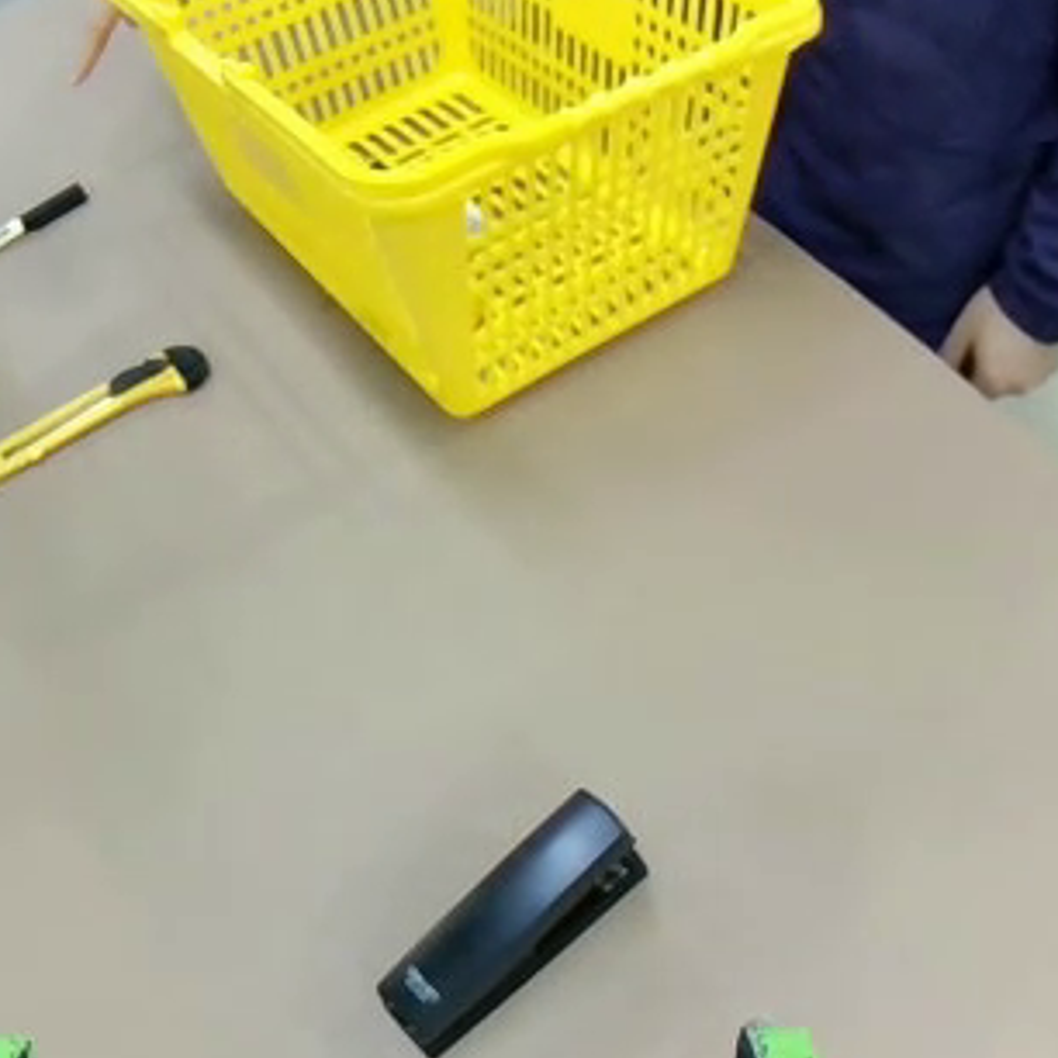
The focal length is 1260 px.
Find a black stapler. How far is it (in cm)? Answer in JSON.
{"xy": [513, 917], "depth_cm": 45.9}
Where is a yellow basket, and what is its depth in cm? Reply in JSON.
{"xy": [478, 88], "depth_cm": 78.6}
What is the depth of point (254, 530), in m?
0.64
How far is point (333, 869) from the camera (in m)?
0.54
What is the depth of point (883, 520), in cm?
57.3
